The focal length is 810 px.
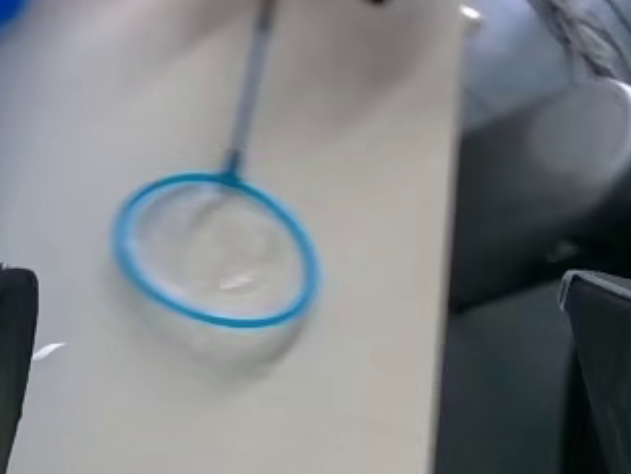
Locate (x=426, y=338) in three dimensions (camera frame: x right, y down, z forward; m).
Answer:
(0.040, 0.037, 0.292)

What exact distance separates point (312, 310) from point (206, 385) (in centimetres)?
4.7

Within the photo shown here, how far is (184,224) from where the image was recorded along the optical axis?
29.2cm

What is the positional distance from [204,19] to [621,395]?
0.950ft

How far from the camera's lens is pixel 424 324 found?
0.966ft

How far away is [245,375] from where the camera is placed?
27.1 cm

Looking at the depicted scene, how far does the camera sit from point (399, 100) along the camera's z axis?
34.4cm

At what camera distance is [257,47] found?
1.117 feet

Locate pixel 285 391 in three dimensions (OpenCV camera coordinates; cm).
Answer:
(-1.0, 5.3, 27.1)

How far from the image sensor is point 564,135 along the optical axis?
0.46 m

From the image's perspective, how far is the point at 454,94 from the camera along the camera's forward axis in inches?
13.88

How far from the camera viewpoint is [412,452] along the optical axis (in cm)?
27.2

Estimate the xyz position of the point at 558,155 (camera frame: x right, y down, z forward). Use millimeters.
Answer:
(138, -46, 464)

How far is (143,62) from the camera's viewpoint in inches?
12.78

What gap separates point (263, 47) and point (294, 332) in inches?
5.10
